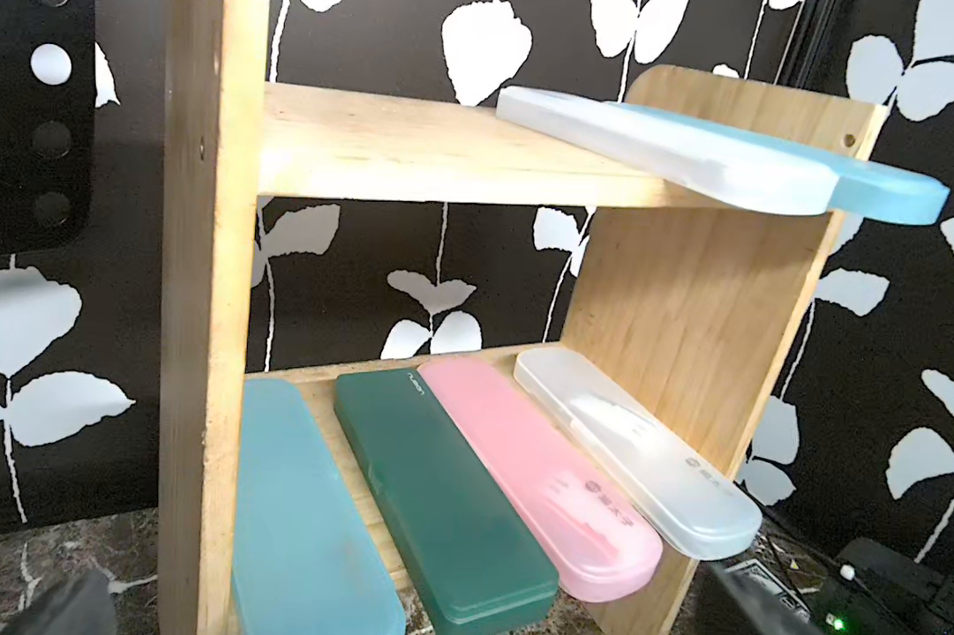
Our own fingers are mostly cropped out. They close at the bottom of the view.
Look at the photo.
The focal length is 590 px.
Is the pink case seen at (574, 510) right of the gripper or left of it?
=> Right.
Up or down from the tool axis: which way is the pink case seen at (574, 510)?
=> Down.
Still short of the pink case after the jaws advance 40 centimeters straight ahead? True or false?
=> False.
